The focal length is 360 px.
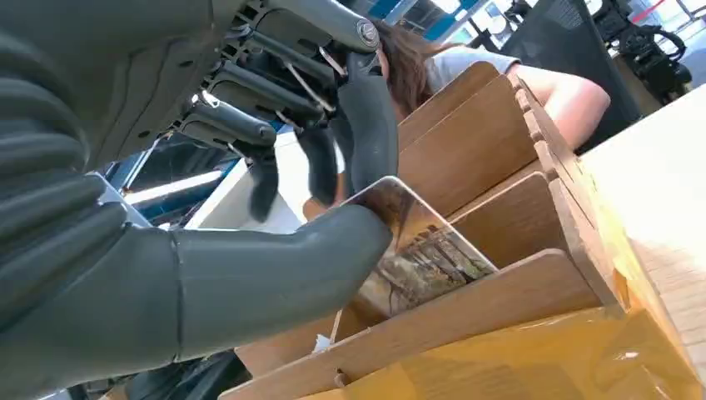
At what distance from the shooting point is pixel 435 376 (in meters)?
0.12

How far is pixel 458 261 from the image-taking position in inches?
4.06

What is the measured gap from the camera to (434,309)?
110mm

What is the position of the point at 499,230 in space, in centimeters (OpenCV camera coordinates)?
(5.3, 1.0, 12.8)

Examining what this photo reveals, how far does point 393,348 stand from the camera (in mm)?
125

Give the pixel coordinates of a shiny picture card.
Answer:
(411,254)

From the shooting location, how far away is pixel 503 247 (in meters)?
0.13

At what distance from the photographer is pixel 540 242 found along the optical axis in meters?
0.12

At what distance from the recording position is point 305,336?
0.625ft

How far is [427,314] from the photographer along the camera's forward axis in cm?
11.2

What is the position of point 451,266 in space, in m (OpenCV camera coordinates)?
(0.029, 0.018, 0.105)
